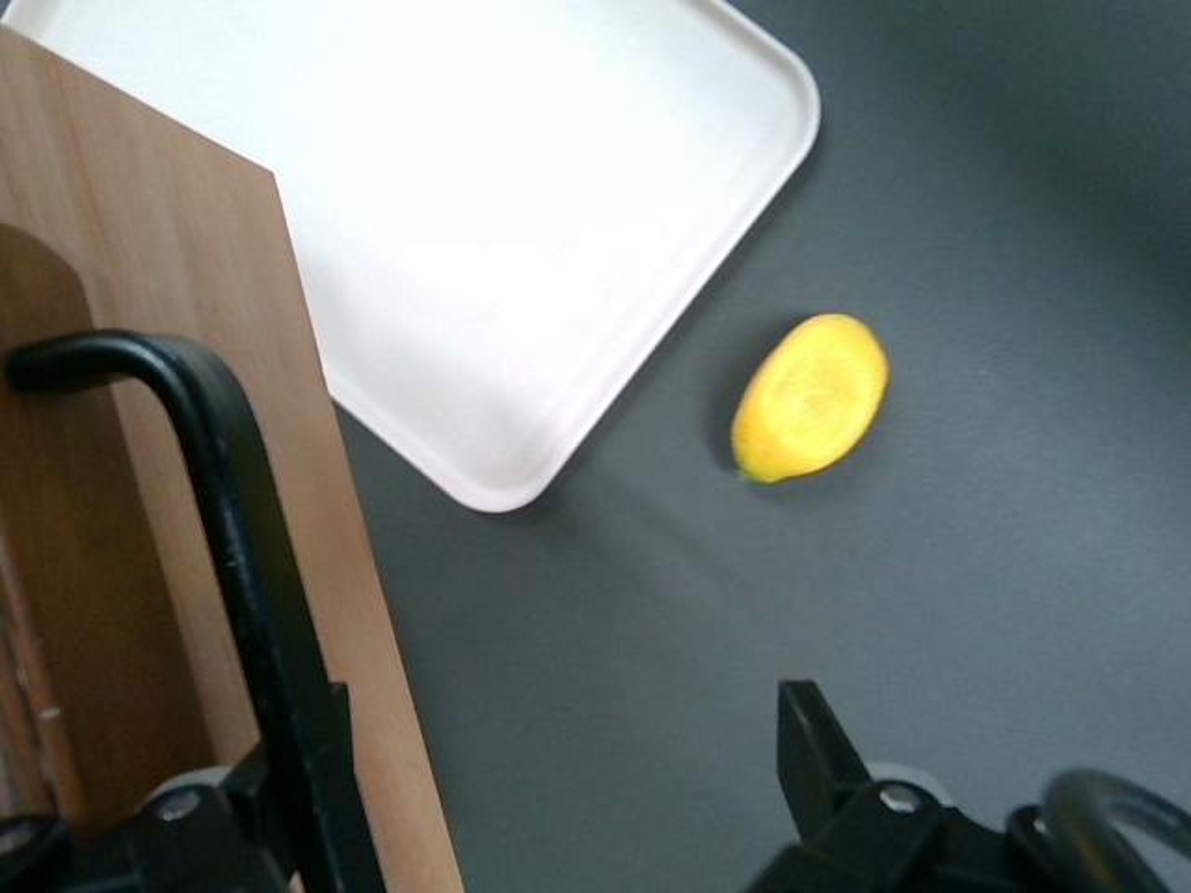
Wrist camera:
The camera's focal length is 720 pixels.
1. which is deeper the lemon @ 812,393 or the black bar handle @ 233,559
That's the lemon.
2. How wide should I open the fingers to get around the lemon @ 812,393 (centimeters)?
5.5 cm, roughly.
